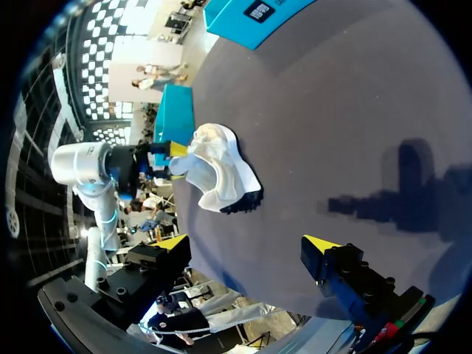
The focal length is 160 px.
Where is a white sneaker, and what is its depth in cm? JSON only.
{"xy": [215, 167], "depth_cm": 31.1}
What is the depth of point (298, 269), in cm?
25.3
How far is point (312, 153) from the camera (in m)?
0.23
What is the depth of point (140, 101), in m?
4.54
